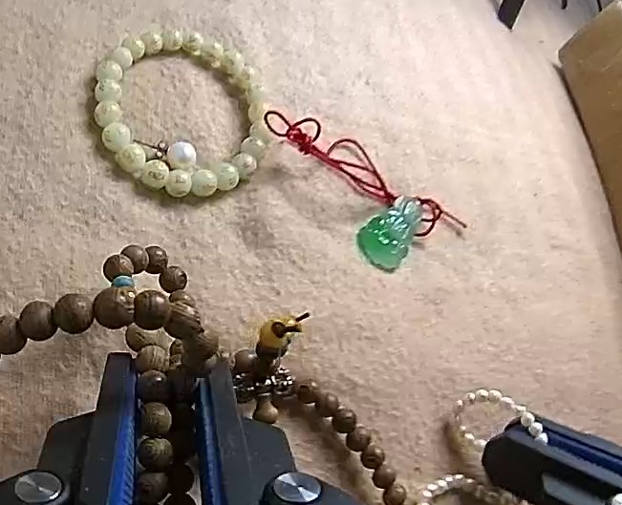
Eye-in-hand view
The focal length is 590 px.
Please give distance of the spot at pixel (96, 463) from the spot at pixel (480, 40). (in cm)
29.5
closest to cam between the spot at pixel (514, 35) and the spot at pixel (96, 463)?
spot at pixel (96, 463)
Find the distance between the spot at pixel (514, 35) and the spot at pixel (34, 297). (in cm)
31.9
Depth check: which is nearer the camera, the spot at pixel (101, 339) or the spot at pixel (420, 435)?
spot at pixel (101, 339)
depth of the spot at pixel (480, 40)
(in cm)
30.3
